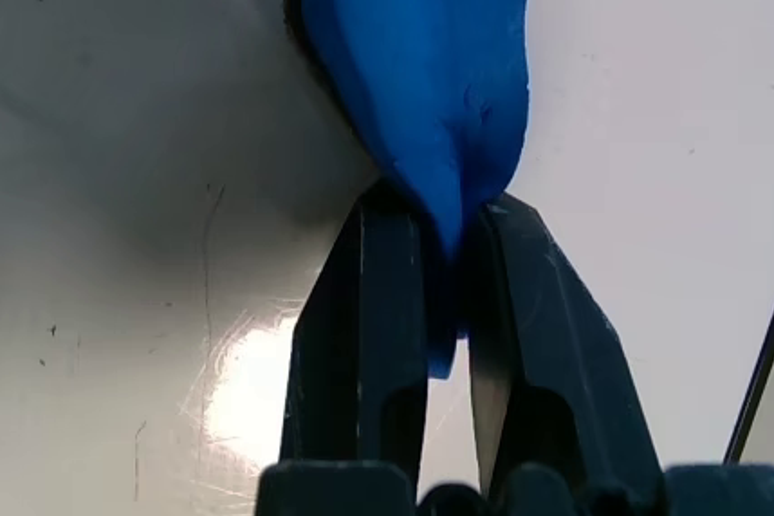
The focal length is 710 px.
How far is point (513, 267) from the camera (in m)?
0.095
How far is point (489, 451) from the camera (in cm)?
9.1
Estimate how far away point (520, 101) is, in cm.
11.3
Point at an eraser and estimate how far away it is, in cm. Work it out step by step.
Location: (426, 74)
Edges: (353, 126), (525, 17)
Size in the image = sqrt((525 - 353)**2 + (126 - 17)**2) = 204 px
Real size ~ 3.1 cm
Distance from the camera = focal length * real size / size in the image = 710 * 3.1 / 204 = 10.8 cm
